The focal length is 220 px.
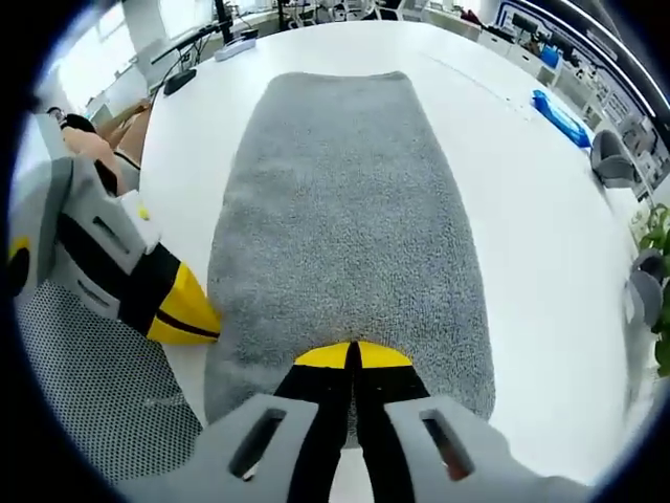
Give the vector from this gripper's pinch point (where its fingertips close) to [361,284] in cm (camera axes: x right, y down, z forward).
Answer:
(-0.2, -3.2, 0.3)

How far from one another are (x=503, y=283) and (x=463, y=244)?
0.048m

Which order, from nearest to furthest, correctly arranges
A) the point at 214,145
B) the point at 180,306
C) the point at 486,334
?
1. the point at 180,306
2. the point at 486,334
3. the point at 214,145

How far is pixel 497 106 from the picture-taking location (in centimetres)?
24.7

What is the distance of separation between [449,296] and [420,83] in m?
0.305

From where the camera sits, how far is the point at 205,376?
10.9 cm

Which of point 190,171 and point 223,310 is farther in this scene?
point 190,171

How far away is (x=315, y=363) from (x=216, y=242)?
0.120 m

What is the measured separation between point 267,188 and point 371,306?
0.393 ft

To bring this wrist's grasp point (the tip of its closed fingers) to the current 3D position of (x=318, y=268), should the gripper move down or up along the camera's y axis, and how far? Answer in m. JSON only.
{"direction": "up", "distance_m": 0.041}

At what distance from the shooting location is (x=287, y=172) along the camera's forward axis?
0.171 metres

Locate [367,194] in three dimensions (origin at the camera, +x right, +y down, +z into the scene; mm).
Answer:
(15, -37, 157)

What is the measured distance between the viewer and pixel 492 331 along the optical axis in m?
0.123

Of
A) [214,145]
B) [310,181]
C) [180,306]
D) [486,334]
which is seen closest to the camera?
[180,306]

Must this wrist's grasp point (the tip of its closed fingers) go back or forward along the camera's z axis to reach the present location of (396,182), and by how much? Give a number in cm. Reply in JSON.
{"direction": "forward", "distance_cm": 3.2}

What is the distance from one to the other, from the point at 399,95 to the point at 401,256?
0.705ft

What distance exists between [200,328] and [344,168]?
15.6cm

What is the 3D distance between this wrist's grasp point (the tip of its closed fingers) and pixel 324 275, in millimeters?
45

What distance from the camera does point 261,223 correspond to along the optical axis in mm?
154

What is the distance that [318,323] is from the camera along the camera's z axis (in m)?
0.122

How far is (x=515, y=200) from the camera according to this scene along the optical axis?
167mm

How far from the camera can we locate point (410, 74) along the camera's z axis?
0.265 m

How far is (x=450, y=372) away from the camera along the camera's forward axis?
0.106 m

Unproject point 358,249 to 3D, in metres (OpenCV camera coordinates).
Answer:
(0.007, 0.003, 0.139)

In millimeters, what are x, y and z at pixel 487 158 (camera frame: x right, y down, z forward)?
(149, -92, 188)

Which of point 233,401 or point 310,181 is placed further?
point 310,181
